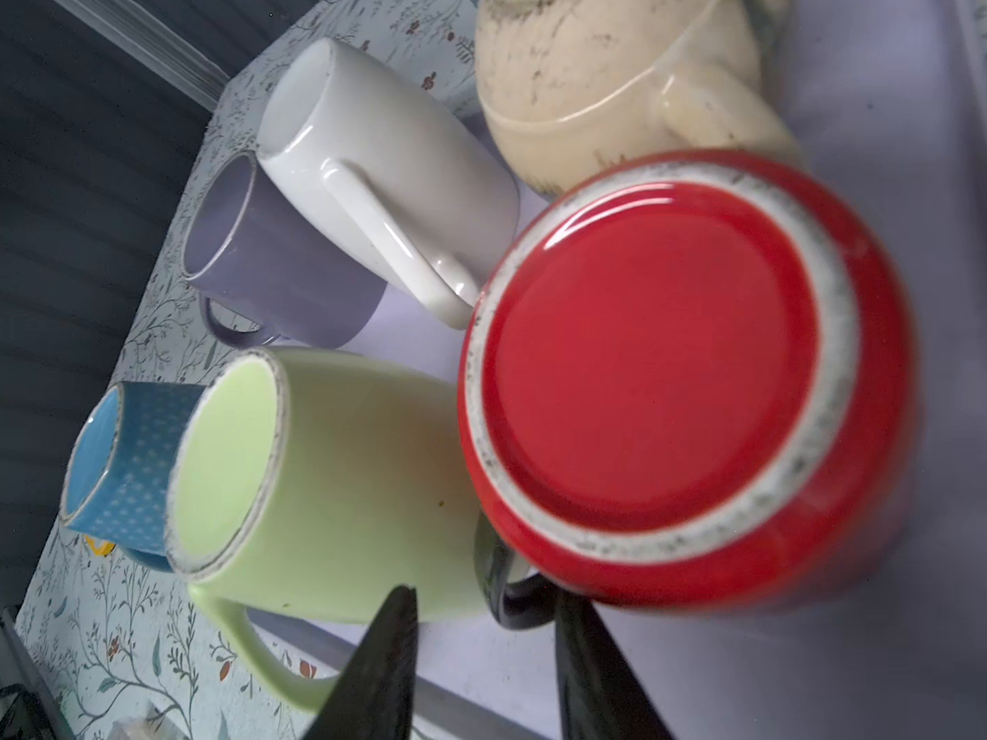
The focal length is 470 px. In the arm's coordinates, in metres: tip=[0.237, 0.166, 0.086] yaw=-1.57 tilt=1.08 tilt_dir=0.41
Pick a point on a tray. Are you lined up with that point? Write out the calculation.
Tray: pixel (961, 665)
Spot straight below the gripper: (505, 610)
Error right in the picture: about 0.077 m
Error up in the picture: about -0.011 m
Picture right, in the arm's axes = (cos(yaw), sin(yaw)) = (cos(-1.57), sin(-1.57)) = (0.001, -1.000)
Picture up, in the arm's axes = (-sin(yaw), cos(yaw)) = (1.000, 0.001)
Move = error right * picture right + error up * picture up = 0.077 * (0.001, -1.000) + (-0.011) * (1.000, 0.001) = (-0.011, -0.077) m
New position = tip + move = (0.237, 0.166) + (-0.011, -0.077) = (0.226, 0.089) m
Length of the move = sqrt((-0.011)^2 + (-0.077)^2) = 0.078 m
Lined up (within 0.02 m)? 0.078 >= 0.02, so no
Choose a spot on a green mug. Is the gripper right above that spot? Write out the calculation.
Green mug: pixel (320, 498)
Spot straight below the gripper: (505, 610)
Error right in the picture: about -0.039 m
Error up in the picture: about 0.023 m
Picture right, in the arm's axes = (cos(yaw), sin(yaw)) = (cos(-1.57), sin(-1.57)) = (0.001, -1.000)
Picture up, in the arm's axes = (-sin(yaw), cos(yaw)) = (1.000, 0.001)
Move = error right * picture right + error up * picture up = -0.039 * (0.001, -1.000) + 0.023 * (1.000, 0.001) = (0.023, 0.039) m
New position = tip + move = (0.237, 0.166) + (0.023, 0.039) = (0.260, 0.205) m
Length of the move = sqrt(0.023^2 + 0.039^2) = 0.045 m
Lined up (within 0.02 m)? 0.045 >= 0.02, so no
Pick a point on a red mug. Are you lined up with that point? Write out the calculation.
Red mug: pixel (688, 357)
Spot straight below the gripper: (505, 610)
Error right in the picture: about 0.051 m
Error up in the picture: about 0.034 m
Picture right, in the arm's axes = (cos(yaw), sin(yaw)) = (cos(-1.57), sin(-1.57)) = (0.001, -1.000)
Picture up, in the arm's axes = (-sin(yaw), cos(yaw)) = (1.000, 0.001)
Move = error right * picture right + error up * picture up = 0.051 * (0.001, -1.000) + 0.034 * (1.000, 0.001) = (0.034, -0.051) m
New position = tip + move = (0.237, 0.166) + (0.034, -0.051) = (0.271, 0.115) m
Length of the move = sqrt(0.034^2 + (-0.051)^2) = 0.061 m
Lined up (within 0.02 m)? 0.061 >= 0.02, so no
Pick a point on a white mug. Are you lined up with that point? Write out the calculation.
White mug: pixel (380, 167)
Spot straight below the gripper: (505, 610)
Error right in the picture: about -0.045 m
Error up in the picture: about 0.142 m
Picture right, in the arm's axes = (cos(yaw), sin(yaw)) = (cos(-1.57), sin(-1.57)) = (0.001, -1.000)
Picture up, in the arm's axes = (-sin(yaw), cos(yaw)) = (1.000, 0.001)
Move = error right * picture right + error up * picture up = -0.045 * (0.001, -1.000) + 0.142 * (1.000, 0.001) = (0.142, 0.045) m
New position = tip + move = (0.237, 0.166) + (0.142, 0.045) = (0.379, 0.211) m
Length of the move = sqrt(0.142^2 + 0.045^2) = 0.149 m
Lined up (within 0.02 m)? 0.149 >= 0.02, so no
